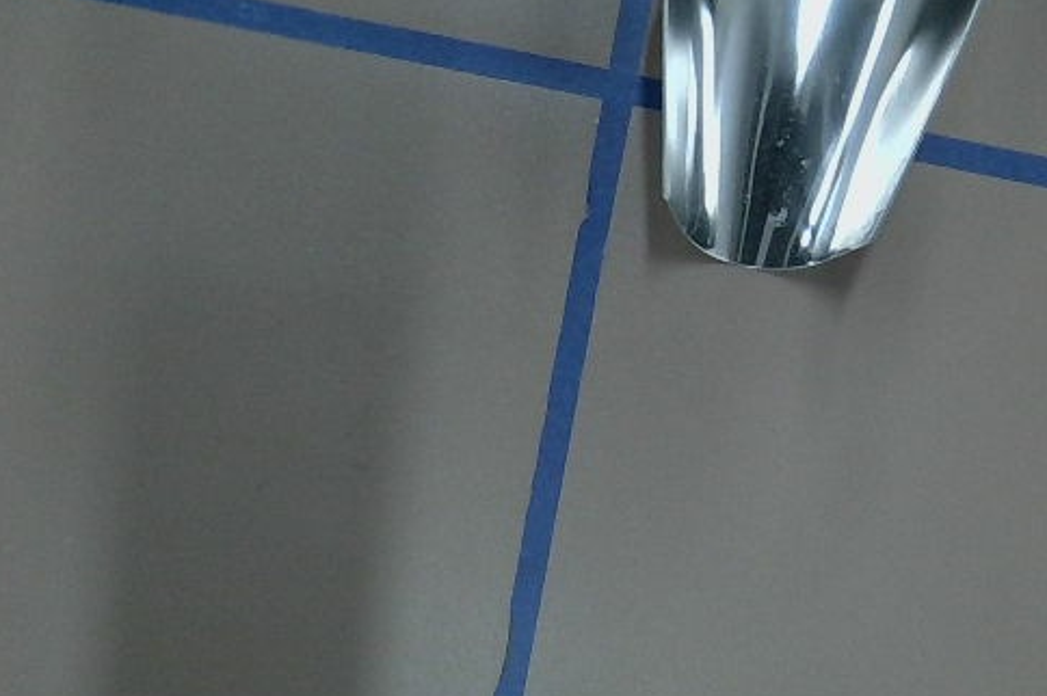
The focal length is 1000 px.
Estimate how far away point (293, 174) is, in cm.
32.2
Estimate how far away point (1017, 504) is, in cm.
34.3
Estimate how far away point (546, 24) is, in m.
0.32
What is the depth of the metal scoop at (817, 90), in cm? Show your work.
Real size ≈ 8.3 cm
Endpoints: (665, 90), (939, 90)
Size in pixels = 939 − 665 = 274 px
Depth = focal length × real size ÷ size in pixels = 1000 × 8.3 ÷ 274 = 30.3 cm
